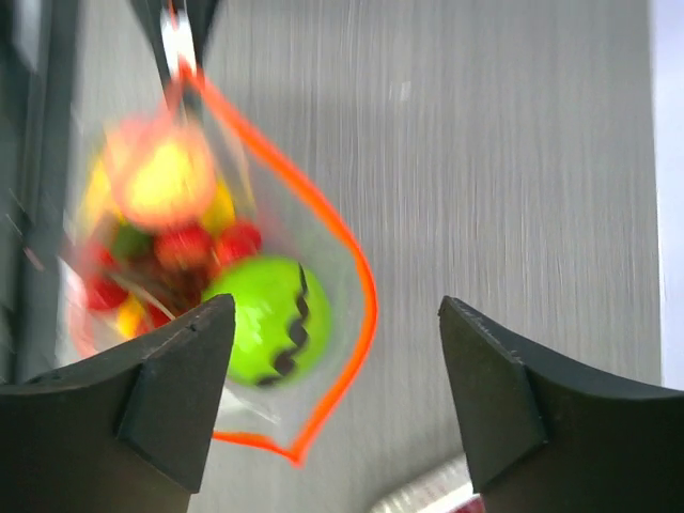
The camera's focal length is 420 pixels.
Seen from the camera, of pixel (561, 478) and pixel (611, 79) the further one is pixel (611, 79).
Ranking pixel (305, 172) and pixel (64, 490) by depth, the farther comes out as pixel (305, 172).
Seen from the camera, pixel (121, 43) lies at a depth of 40.4 centimeters.
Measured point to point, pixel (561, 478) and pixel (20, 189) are 46.3 centimeters apart.
